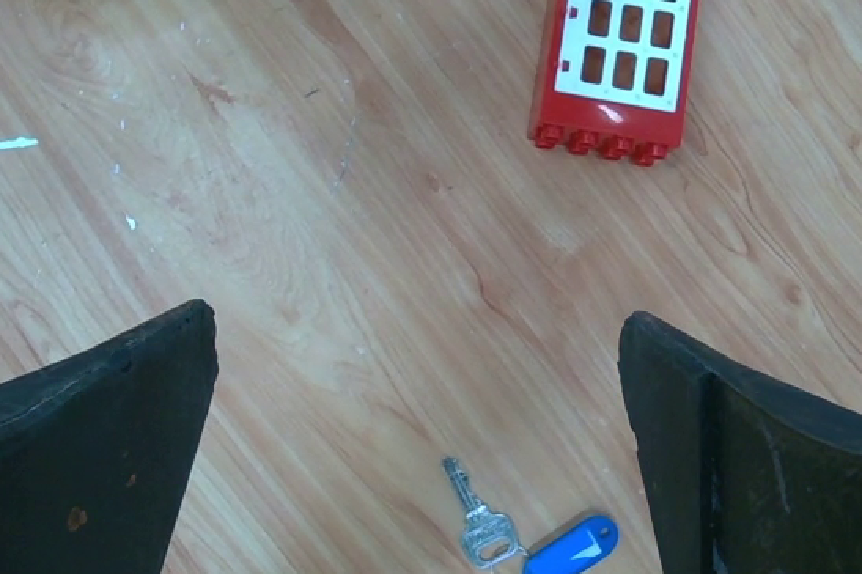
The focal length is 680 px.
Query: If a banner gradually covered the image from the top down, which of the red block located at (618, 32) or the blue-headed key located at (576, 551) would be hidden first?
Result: the red block
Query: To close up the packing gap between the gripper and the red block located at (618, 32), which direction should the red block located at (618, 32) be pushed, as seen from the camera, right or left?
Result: left
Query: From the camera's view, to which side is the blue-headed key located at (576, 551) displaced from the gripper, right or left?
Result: right
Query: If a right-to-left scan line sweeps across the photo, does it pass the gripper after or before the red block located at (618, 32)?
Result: after
